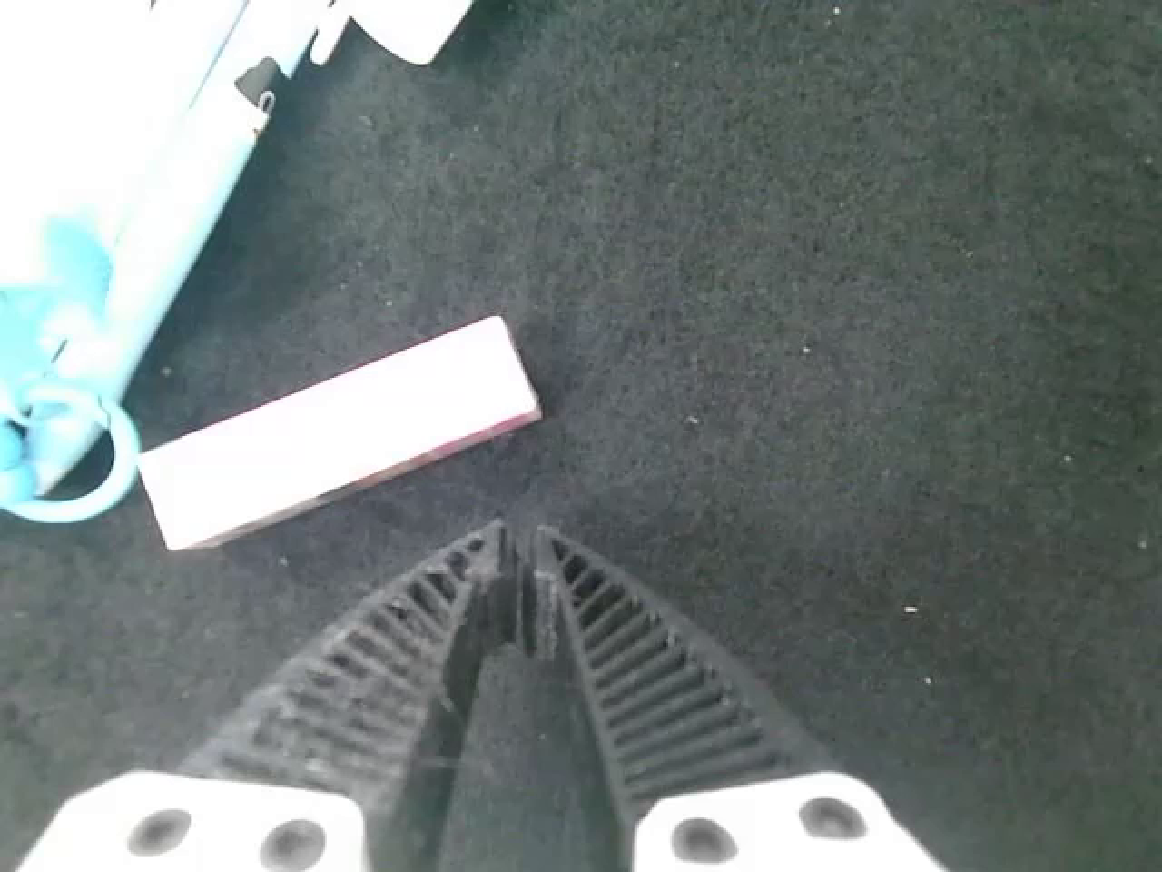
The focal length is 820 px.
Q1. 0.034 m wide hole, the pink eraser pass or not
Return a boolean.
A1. True

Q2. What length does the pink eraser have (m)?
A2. 0.069 m

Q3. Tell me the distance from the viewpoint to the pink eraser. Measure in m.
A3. 0.144 m

